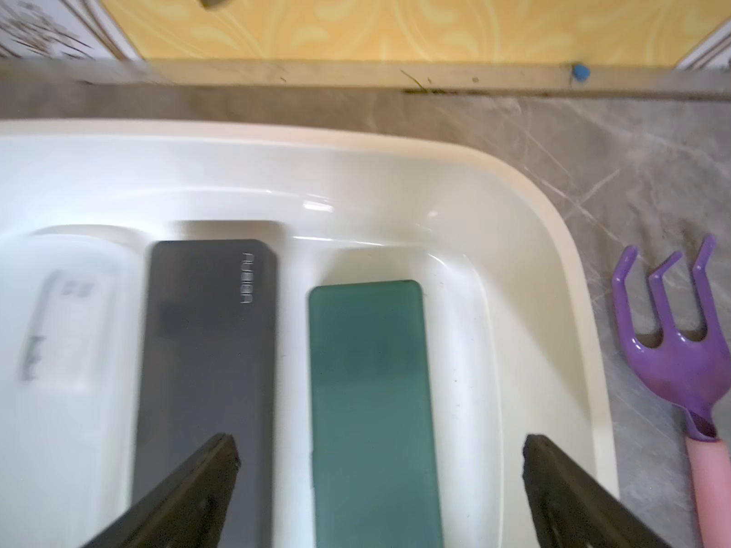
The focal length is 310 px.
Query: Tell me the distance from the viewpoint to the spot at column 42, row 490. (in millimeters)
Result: About 181 millimeters.
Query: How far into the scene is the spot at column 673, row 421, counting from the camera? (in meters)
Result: About 0.200 meters.
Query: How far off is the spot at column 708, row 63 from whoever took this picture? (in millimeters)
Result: About 245 millimeters.
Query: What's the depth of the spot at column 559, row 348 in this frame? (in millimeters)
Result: About 141 millimeters.
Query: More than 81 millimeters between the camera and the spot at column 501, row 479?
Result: Yep.
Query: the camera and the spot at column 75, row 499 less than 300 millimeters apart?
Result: Yep.
